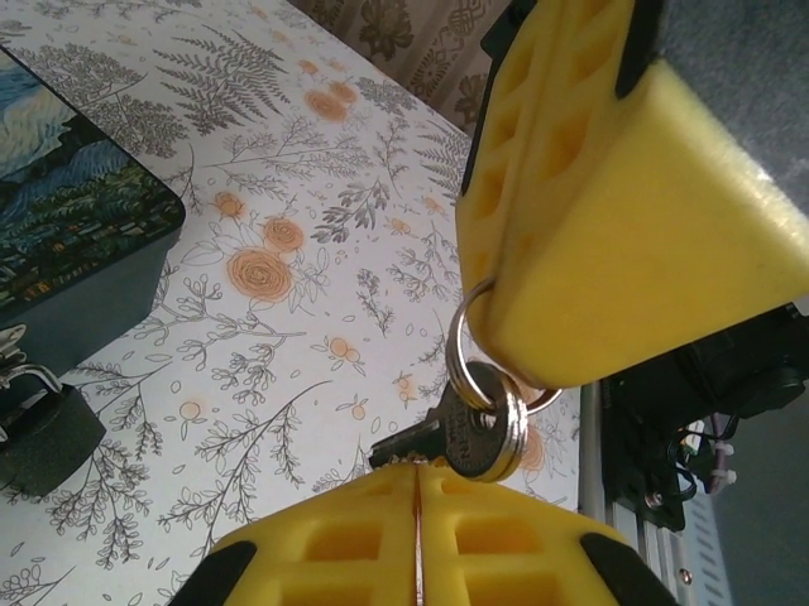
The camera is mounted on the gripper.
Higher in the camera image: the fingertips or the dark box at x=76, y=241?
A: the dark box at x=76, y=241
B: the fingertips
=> A
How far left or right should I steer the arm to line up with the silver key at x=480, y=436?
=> Right: 8 mm.
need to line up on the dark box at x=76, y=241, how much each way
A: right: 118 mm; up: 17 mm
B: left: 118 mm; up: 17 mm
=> B
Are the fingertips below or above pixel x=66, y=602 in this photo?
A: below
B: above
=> B
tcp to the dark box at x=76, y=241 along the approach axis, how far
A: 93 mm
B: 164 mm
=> A
